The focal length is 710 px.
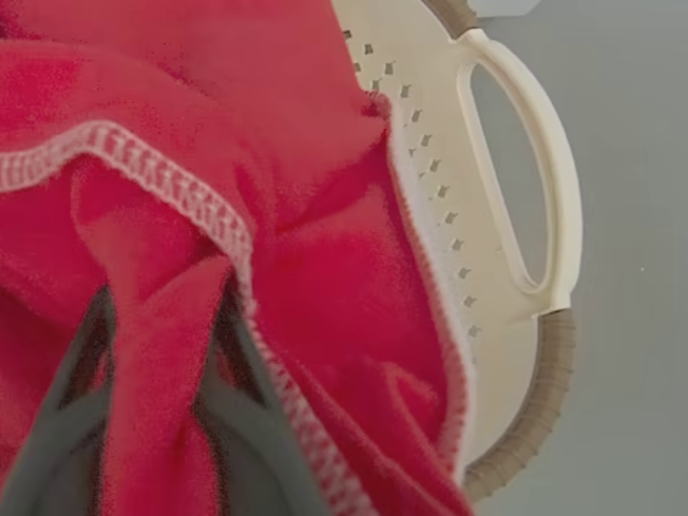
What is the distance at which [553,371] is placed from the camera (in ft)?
0.833

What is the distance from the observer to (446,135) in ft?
0.923

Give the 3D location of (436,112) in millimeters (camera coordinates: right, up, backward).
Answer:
(36, 58, -282)

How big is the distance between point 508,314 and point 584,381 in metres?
0.178

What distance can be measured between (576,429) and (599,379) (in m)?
0.032

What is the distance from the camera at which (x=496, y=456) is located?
0.257m

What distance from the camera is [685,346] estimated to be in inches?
17.76

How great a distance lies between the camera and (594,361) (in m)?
0.430

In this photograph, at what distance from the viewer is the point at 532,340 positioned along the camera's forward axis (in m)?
0.262

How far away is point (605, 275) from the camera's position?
0.444m

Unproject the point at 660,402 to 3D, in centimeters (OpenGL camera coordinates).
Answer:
(17.2, -7.8, -43.9)

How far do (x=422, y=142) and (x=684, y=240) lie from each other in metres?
0.245

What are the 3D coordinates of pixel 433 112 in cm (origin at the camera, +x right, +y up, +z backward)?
(3.5, 5.8, -28.3)

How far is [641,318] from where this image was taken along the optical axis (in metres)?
0.446

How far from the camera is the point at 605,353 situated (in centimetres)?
43.4
